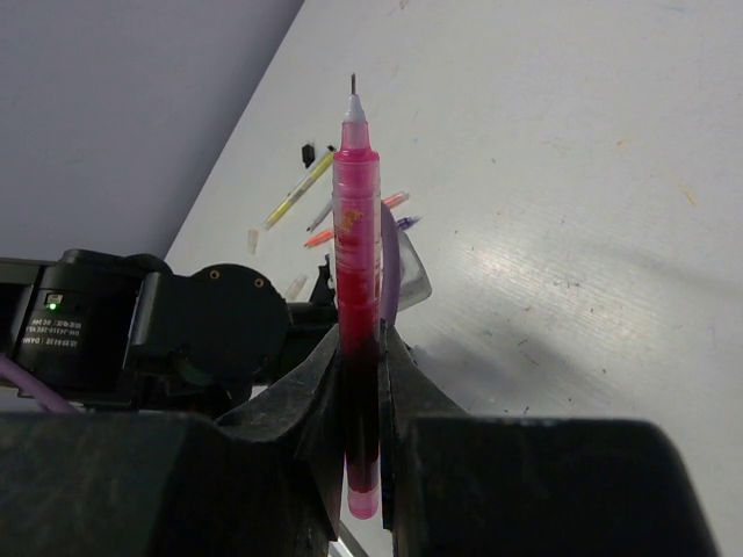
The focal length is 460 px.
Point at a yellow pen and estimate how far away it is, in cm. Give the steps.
Pixel: (320, 165)
Edge pixels: (265, 229), (335, 148)
Apparent size = sqrt((335 - 265)^2 + (229 - 148)^2) = 107 px
True size: about 14.4 cm
Distance from the camera = focal length * true size / apparent size = 460 * 14.4 / 107 = 61.9 cm
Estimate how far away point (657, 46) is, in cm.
36.5
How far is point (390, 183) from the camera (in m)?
0.50
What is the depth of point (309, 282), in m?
0.53
